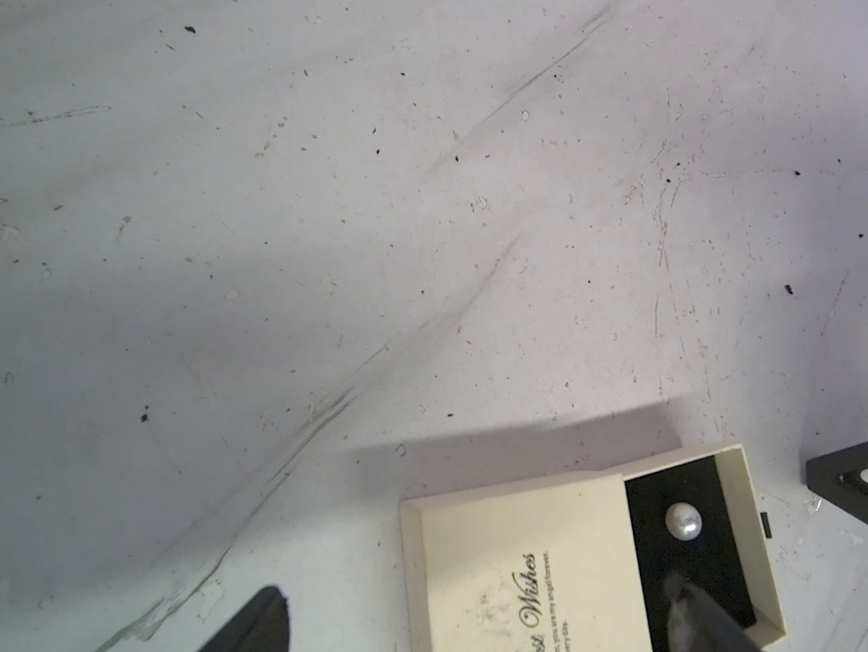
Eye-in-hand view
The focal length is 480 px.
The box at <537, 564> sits 7.2 cm from the gripper's fingertips.
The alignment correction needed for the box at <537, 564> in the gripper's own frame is 1.7 cm to the right and 4.8 cm down.
